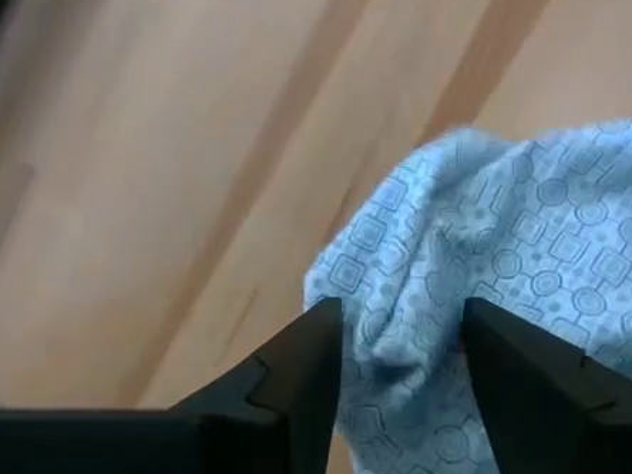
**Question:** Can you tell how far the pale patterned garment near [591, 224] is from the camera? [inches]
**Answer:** 4

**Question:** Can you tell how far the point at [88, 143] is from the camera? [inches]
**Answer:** 6

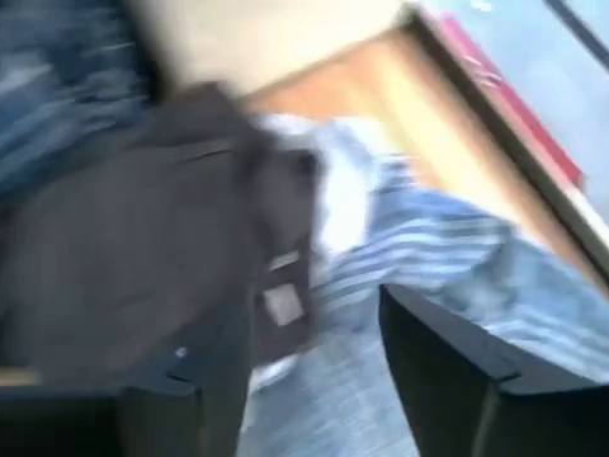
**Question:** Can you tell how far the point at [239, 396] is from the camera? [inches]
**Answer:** 3

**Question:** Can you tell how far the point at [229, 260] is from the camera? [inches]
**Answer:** 13

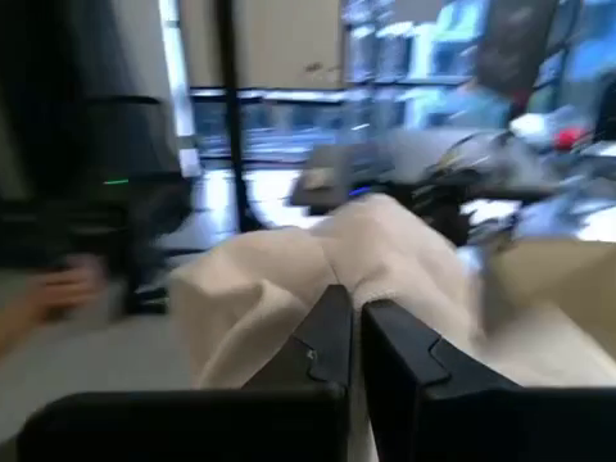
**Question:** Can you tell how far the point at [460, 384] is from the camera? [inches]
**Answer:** 2

